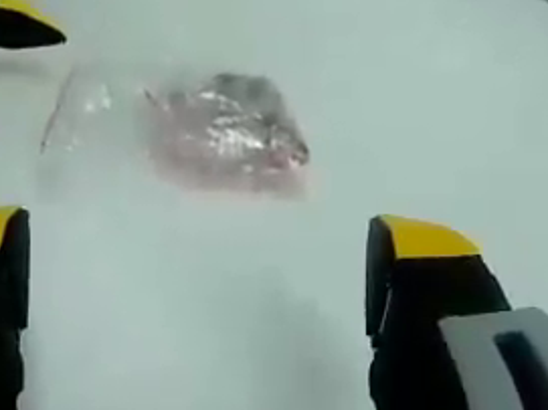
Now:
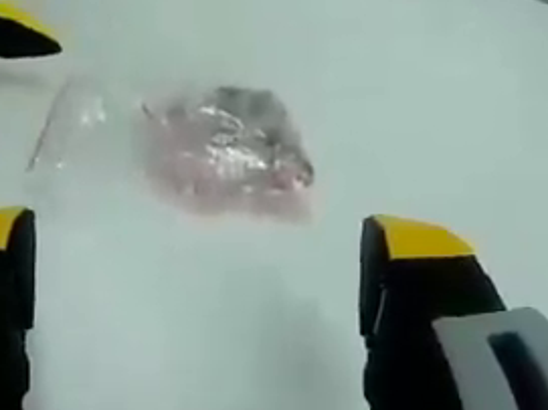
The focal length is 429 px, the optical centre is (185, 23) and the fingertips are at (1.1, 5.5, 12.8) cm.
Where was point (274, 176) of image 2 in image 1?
[270, 156]
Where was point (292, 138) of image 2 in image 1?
[287, 120]
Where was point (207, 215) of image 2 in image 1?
[207, 191]
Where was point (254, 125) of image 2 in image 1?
[251, 109]
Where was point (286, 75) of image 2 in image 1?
[282, 66]
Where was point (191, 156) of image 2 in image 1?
[192, 138]
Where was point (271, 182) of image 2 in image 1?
[269, 162]
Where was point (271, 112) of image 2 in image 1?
[268, 96]
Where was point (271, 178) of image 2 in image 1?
[269, 158]
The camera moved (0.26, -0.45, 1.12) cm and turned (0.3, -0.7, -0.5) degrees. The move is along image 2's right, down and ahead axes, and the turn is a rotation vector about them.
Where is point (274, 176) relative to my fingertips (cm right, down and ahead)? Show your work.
Match in image 1: (270, 156)
Lens distortion: too large to triangulate
Depth by eye: about 18.1 cm
Right of the camera: about 4.0 cm
Down from the camera: about 6.9 cm
From the fingertips = (right, down, depth) - fingertips = (4.0, 6.9, 18.1) - (1.1, 5.5, 12.8) = (2.9, 1.4, 5.3) cm
Would closing now pinch that exact spot? no
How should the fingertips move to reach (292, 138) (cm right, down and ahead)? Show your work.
Match in image 1: (287, 120)
Lens distortion: too large to triangulate
Depth by eye: about 19.3 cm
Right of the camera: about 5.0 cm
Down from the camera: about 5.4 cm
From the fingertips = (right, down, depth) - fingertips = (5.0, 5.4, 19.3) - (1.1, 5.5, 12.8) = (3.9, -0.1, 6.5) cm
Would closing now pinch that exact spot? no
